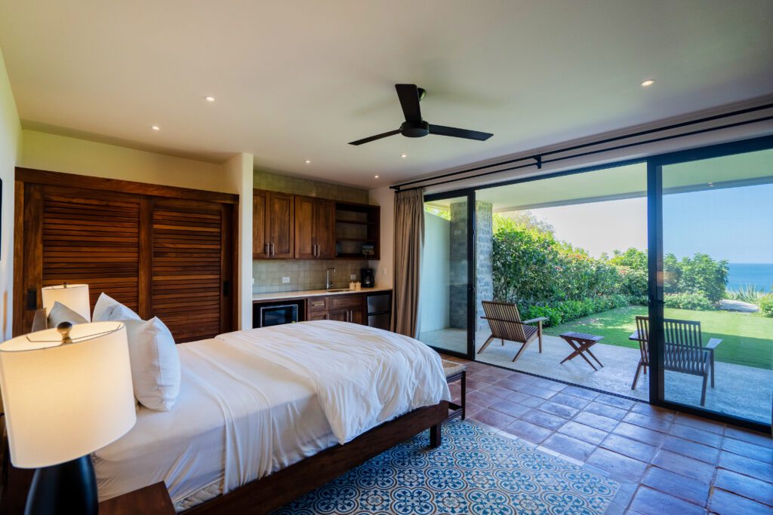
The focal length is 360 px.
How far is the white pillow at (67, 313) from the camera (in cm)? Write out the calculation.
Edges: (48, 325), (88, 320)
Physical span ≈ 20.2 cm
Apparent span = √((88 − 48)² + (325 − 320)²) = 40 px
Distance = focal length × physical span ÷ apparent span = 360 × 20.2 ÷ 40 = 181.8 cm
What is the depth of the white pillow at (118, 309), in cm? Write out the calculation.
Edges: (91, 320), (141, 318)
Physical span ≈ 27.7 cm
Apparent span = √((141 − 91)² + (320 − 318)²) = 50 px
Distance = focal length × physical span ÷ apparent span = 360 × 27.7 ÷ 50 = 199.4 cm
